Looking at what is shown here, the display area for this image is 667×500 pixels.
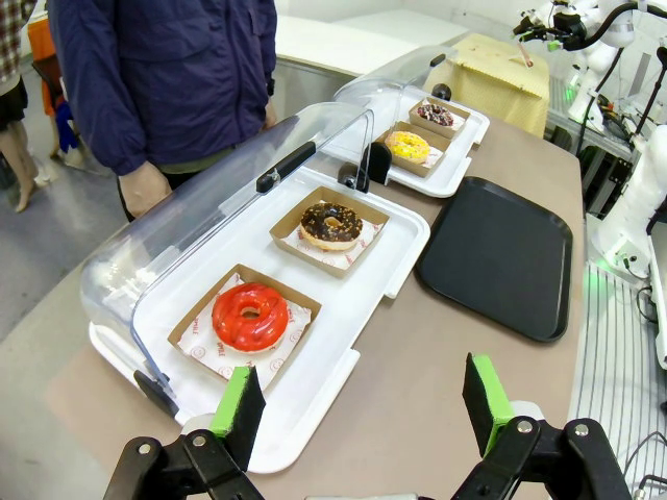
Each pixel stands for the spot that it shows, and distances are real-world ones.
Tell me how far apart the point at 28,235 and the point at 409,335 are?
230.5 cm

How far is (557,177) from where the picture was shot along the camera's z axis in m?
0.816

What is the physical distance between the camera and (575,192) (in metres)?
0.782

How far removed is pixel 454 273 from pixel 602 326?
1.455 feet

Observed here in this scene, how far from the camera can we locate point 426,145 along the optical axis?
76.1 cm

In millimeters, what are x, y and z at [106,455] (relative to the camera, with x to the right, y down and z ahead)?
(-252, 223, 326)

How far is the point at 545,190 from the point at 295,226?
588mm

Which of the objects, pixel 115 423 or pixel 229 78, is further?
pixel 229 78

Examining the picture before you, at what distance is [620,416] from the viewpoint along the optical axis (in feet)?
1.768

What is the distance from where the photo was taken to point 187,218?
1.136ft

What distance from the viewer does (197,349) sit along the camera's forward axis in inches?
16.54

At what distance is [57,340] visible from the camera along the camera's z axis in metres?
1.259

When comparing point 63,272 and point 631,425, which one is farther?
point 63,272

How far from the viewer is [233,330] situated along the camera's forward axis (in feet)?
1.369

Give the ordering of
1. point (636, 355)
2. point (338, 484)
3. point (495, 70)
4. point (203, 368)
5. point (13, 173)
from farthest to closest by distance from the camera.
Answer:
point (13, 173), point (495, 70), point (636, 355), point (203, 368), point (338, 484)

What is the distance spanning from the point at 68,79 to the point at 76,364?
42.9 centimetres

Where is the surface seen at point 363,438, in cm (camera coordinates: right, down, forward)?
(3.3, 20.0, 38.1)

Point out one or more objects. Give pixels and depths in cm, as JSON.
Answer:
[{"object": "red donut", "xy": [251, 315], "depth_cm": 44.2}]
